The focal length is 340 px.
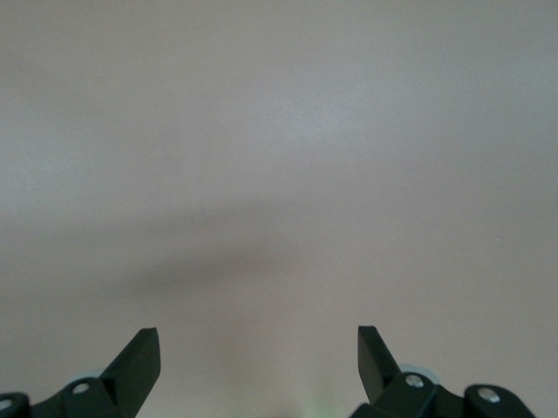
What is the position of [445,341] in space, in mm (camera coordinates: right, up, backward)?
(332, -265, -674)

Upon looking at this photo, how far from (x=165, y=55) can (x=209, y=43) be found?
0.260 feet

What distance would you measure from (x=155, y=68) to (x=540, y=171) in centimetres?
71.8

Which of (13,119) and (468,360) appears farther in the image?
(468,360)

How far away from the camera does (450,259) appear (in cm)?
64.5

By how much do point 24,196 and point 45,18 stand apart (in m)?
0.31

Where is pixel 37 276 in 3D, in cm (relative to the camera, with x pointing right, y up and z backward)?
(-47.0, -12.7, -64.3)

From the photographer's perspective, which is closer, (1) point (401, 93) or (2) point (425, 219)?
(1) point (401, 93)

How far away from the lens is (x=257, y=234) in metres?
0.63

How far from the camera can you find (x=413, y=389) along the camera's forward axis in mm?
100

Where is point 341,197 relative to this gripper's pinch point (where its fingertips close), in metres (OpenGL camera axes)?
(0.122, 0.084, -0.460)

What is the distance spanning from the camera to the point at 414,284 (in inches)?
25.71

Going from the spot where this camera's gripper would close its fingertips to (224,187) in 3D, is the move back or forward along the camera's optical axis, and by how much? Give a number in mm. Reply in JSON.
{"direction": "forward", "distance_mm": 455}

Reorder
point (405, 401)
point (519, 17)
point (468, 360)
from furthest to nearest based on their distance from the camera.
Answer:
1. point (468, 360)
2. point (519, 17)
3. point (405, 401)

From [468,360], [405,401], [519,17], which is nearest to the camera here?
[405,401]

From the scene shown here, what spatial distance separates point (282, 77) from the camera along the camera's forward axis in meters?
0.59

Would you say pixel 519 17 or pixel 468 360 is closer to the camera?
pixel 519 17

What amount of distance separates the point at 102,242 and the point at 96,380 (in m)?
0.59

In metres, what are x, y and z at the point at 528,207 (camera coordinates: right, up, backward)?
(0.466, 0.005, -0.628)

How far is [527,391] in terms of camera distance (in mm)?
695

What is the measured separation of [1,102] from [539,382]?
1165 millimetres

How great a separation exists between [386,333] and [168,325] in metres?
0.43

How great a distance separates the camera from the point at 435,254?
0.64 m

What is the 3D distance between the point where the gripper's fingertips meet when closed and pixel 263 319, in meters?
0.52

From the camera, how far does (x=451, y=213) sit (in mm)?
630

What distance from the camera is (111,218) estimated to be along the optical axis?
0.62 m

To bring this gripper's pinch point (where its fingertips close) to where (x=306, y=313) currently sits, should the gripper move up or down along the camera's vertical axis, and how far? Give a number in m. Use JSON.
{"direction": "down", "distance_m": 0.142}
